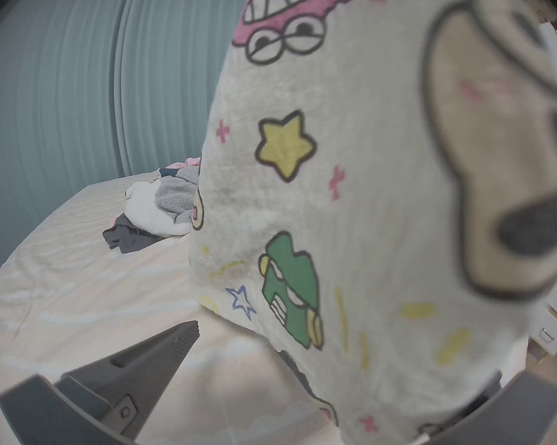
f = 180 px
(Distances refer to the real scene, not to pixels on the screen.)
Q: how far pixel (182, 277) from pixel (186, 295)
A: It's about 3.5 centimeters.
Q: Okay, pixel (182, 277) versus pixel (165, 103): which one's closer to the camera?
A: Pixel (182, 277) is closer.
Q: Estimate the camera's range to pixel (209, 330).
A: Depth: 15.6 centimeters.
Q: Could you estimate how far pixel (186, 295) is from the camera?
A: Approximately 19.5 centimeters.
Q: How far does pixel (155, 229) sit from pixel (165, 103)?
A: approx 116.8 centimeters
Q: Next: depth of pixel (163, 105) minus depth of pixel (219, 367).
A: Around 80.9 centimeters deeper.
